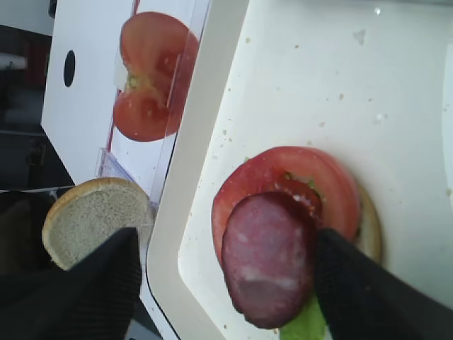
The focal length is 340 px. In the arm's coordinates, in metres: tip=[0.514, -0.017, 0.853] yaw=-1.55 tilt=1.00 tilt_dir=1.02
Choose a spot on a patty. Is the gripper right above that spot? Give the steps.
Patty: at (269, 258)
Spot straight below the gripper: (293, 246)
Error right in the picture ≈ -0.011 m
Error up in the picture ≈ -0.006 m
Picture right, in the arm's axes = (cos(yaw), sin(yaw)) = (cos(-1.55), sin(-1.55)) = (0.021, -1.000)
Picture up, in the arm's axes = (-sin(yaw), cos(yaw)) = (1.000, 0.021)
Move = error right × picture right + error up × picture up = -0.011 × (0.021, -1.000) + (-0.006) × (1.000, 0.021) = (-0.006, 0.011) m
New position = tip + move = (0.514, -0.017) + (-0.006, 0.011) = (0.508, -0.006) m
Distance to move = √((-0.006)² + 0.011²) = 0.013 m
Lined up (within 0.02 m)? 0.013 < 0.02, so yes
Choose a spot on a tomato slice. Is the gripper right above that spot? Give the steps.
Tomato slice: at (311, 183)
Spot straight below the gripper: (293, 246)
Error right in the picture ≈ -0.005 m, ignoring height (the point only appears right of the landing spot because of the viewpoint)
Error up in the picture ≈ 0.025 m
Picture right, in the arm's axes = (cos(yaw), sin(yaw)) = (cos(-1.55), sin(-1.55)) = (0.021, -1.000)
Picture up, in the arm's axes = (-sin(yaw), cos(yaw)) = (1.000, 0.021)
Move = error right × picture right + error up × picture up = -0.005 × (0.021, -1.000) + 0.025 × (1.000, 0.021) = (0.025, 0.006) m
New position = tip + move = (0.514, -0.017) + (0.025, 0.006) = (0.539, -0.011) m
Distance to move = √(0.025² + 0.006²) = 0.026 m
Lined up (within 0.02 m)? 0.026 ≥ 0.02, so no
